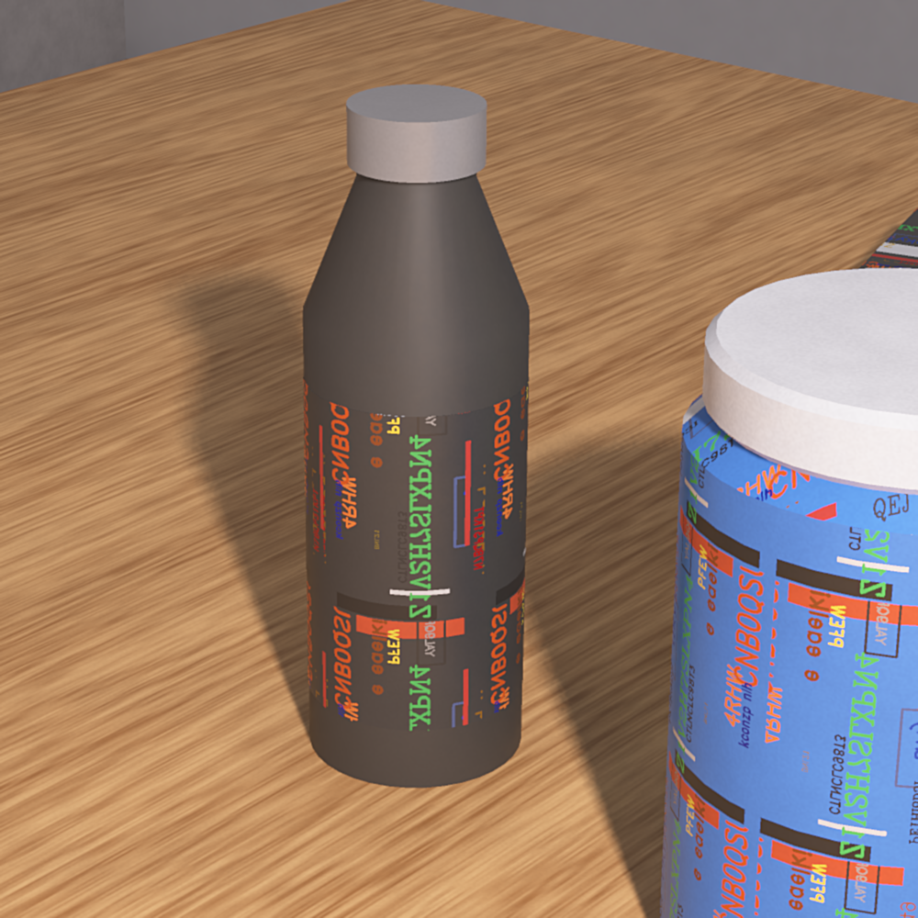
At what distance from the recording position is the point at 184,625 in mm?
669

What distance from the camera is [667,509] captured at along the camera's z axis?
0.74m

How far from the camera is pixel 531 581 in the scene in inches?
27.33

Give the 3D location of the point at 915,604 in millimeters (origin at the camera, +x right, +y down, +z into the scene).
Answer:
(80, 25, 458)

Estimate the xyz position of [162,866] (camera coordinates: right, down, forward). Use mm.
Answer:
(-64, 88, 565)

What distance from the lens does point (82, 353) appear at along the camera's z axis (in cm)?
84.5

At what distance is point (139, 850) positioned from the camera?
571mm

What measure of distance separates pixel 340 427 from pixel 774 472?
0.13 meters

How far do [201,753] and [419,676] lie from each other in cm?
6.1

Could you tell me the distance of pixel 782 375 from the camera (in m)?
0.47

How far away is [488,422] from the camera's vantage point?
56.6 cm

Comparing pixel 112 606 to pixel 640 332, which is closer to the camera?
pixel 112 606

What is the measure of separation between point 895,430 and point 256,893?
186 mm

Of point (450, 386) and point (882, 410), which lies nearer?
point (882, 410)

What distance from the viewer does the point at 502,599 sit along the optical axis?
0.59 metres

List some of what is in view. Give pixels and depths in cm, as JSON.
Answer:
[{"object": "bottle", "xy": [416, 454], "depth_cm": 56.3}]

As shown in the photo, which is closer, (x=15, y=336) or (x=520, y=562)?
(x=520, y=562)

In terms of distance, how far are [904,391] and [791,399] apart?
20mm
